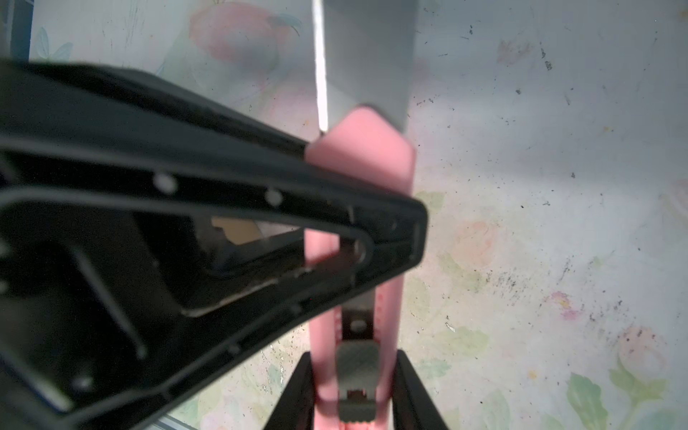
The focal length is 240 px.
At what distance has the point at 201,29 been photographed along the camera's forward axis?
13.55 inches

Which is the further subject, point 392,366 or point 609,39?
point 609,39

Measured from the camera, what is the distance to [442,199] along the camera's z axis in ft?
0.85

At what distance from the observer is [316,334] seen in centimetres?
6.5

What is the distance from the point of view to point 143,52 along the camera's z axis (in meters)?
0.37

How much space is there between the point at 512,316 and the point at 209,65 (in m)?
0.47

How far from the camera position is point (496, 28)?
0.25m

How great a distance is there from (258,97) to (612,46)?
374mm

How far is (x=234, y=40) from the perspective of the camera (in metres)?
0.33

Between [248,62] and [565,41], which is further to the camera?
[248,62]

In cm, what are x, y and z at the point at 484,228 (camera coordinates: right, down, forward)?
(13.9, 0.3, 24.9)

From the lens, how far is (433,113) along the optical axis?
26.3cm

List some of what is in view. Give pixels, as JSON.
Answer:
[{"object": "slider", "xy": [356, 368]}]

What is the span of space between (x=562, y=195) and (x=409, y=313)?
7.28 inches

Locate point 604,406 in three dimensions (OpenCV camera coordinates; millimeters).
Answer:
(236, 156, 222)

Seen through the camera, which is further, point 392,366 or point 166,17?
point 166,17

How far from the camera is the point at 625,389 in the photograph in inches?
8.59

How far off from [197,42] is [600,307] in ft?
1.85
